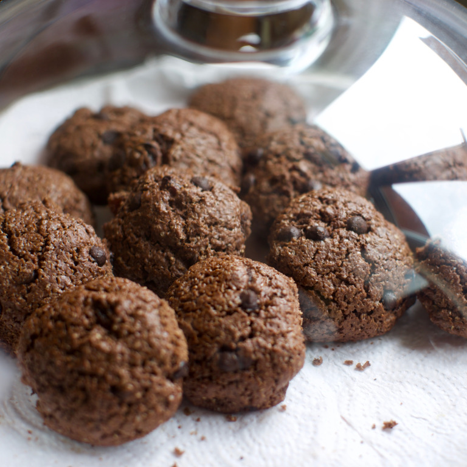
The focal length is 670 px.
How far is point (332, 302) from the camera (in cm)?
22.0
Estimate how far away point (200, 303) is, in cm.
20.3
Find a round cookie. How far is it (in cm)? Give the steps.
Location: (104, 361)
Edge pixels: (20, 337), (181, 384)
Size in the image = √((181 − 20)² + (384 − 337)²) = 168 px
Physical size ≈ 4.6 cm
Depth = focal length × physical size ÷ size in the image = 670 × 4.6 ÷ 168 = 18.3 cm
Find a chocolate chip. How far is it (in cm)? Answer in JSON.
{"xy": [233, 360], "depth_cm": 19.2}
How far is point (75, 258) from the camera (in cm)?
21.7
